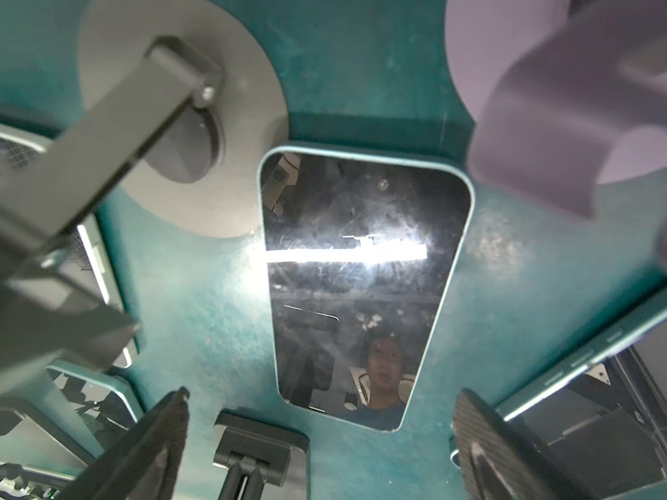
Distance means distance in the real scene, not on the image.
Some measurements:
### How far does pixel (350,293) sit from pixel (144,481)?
9.1 centimeters

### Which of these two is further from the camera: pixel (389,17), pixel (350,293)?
pixel (350,293)

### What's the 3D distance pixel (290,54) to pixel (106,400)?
27.5 centimeters

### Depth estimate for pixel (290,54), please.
9.1 centimeters

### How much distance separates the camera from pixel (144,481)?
7.8 centimeters

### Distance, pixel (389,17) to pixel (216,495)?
40.8 centimeters

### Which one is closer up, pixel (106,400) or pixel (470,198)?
pixel (470,198)

